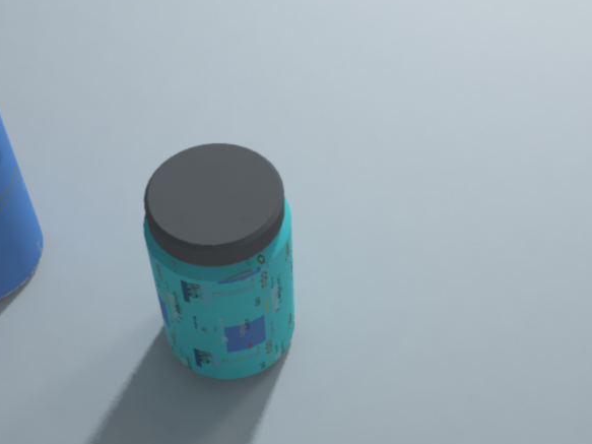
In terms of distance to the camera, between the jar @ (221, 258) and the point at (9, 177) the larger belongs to the point at (9, 177).
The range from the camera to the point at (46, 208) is 57 centimetres.
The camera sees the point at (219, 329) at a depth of 46 centimetres.
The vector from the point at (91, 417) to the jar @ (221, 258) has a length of 13 centimetres.
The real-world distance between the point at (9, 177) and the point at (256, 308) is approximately 14 centimetres.
